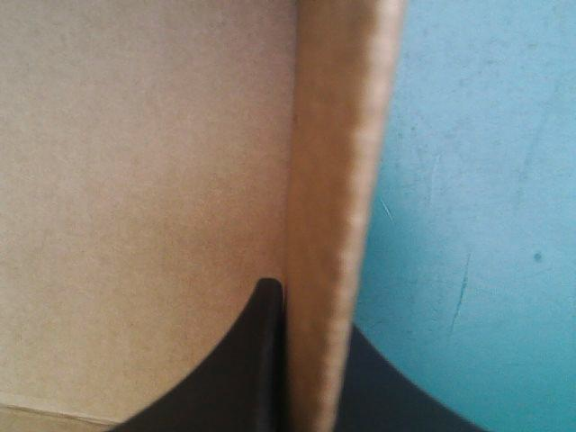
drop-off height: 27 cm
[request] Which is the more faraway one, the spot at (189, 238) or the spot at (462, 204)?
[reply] The spot at (462, 204)
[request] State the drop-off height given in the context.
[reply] The drop-off height is 27 cm.
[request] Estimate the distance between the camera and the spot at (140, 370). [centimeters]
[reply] 16.9 cm
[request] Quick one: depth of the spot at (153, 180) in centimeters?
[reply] 15.3 cm
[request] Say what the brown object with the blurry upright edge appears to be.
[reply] a cardboard box
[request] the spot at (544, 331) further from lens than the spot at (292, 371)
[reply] Yes
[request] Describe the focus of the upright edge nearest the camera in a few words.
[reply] blurry and out of focus
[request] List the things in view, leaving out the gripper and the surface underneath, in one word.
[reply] box
